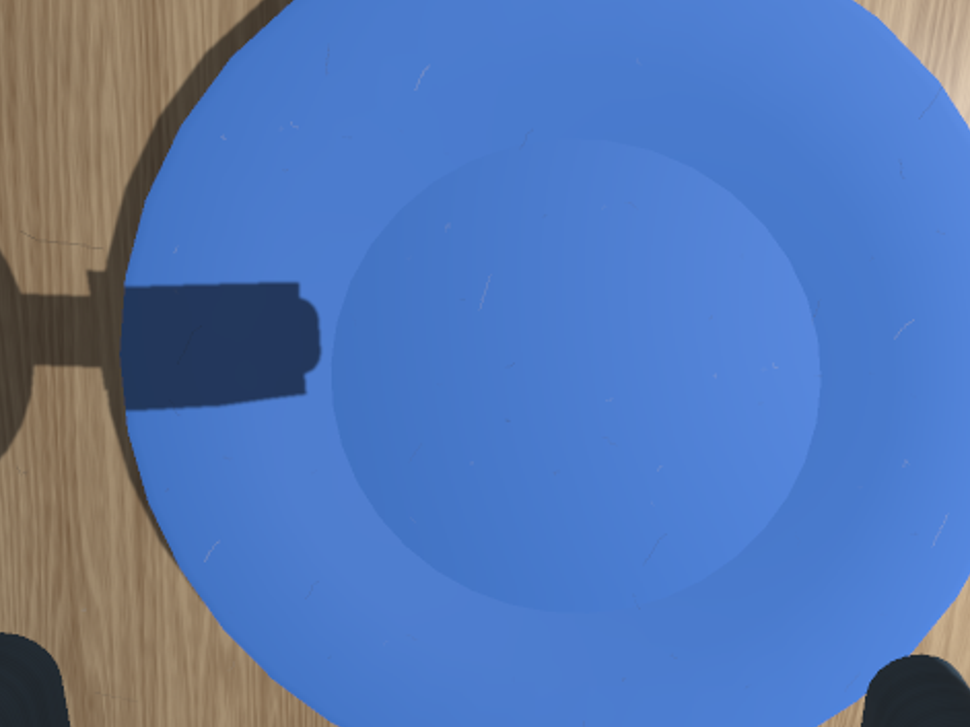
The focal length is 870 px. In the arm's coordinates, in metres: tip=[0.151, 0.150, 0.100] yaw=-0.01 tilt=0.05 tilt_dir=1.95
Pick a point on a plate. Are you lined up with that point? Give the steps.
Plate: at (575, 349)
Going straight down, the gripper lands at: (548, 354)
Gap right in the image ~ 0.008 m
Gap up in the image ~ 0.002 m
Image right, in the arm's axes = (cos(yaw), sin(yaw)) = (cos(-0.01), sin(-0.01)) = (1.000, -0.010)
Image up, in the arm's axes = (-sin(yaw), cos(yaw)) = (0.010, 1.000)
Move = gap right * image right + gap up * image up = 0.008 * (1.000, -0.010) + 0.002 * (0.010, 1.000) = (0.008, 0.002) m
Goal = tip + move = (0.151, 0.150) + (0.008, 0.002) = (0.159, 0.152) m
Length of the move = sqrt(0.008**2 + 0.002**2) = 0.008 m
Lined up (within 0.02 m)? 0.008 < 0.02, so yes
